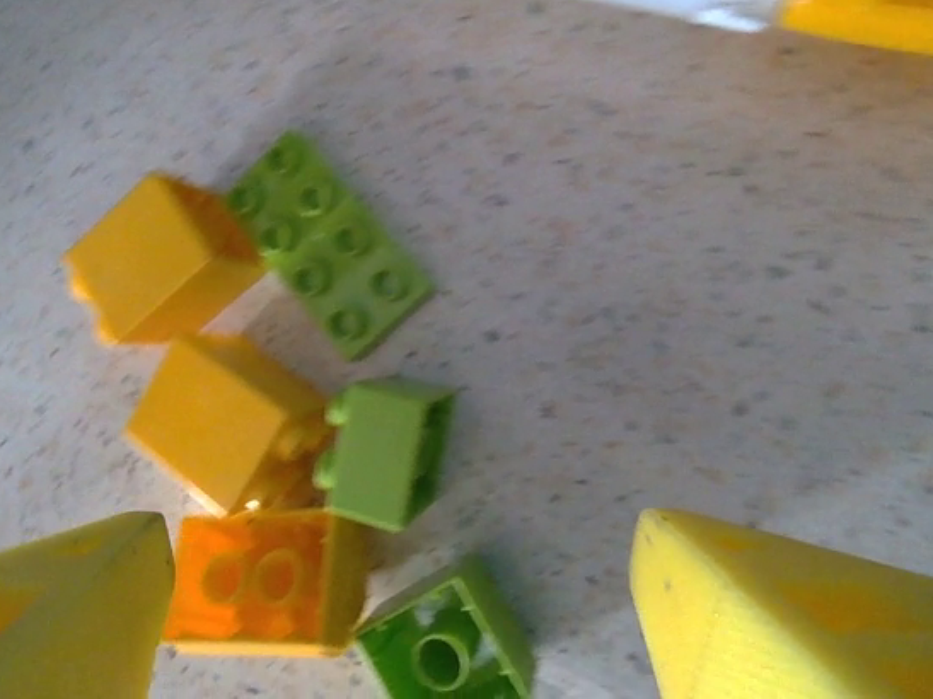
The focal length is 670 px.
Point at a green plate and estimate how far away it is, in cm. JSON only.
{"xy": [328, 242], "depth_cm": 18.5}
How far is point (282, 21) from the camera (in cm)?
20.7
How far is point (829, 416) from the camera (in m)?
0.15
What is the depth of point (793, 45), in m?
0.16
